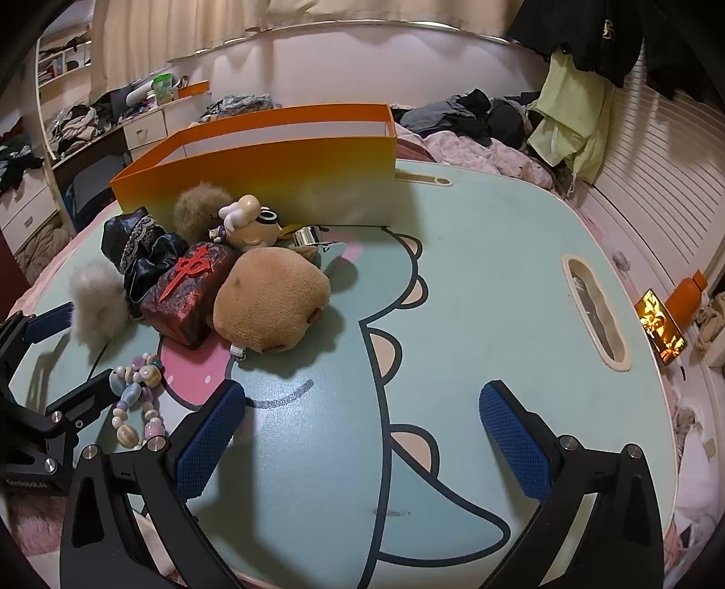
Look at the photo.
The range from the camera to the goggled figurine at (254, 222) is 14.0 centimeters.
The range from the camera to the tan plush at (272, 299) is 10.8 centimeters.
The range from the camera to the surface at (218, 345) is 12.5 centimeters.
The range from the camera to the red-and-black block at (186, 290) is 11.6 centimeters.
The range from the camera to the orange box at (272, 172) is 15.2 centimeters.
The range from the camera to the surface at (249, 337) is 10.5 centimeters.
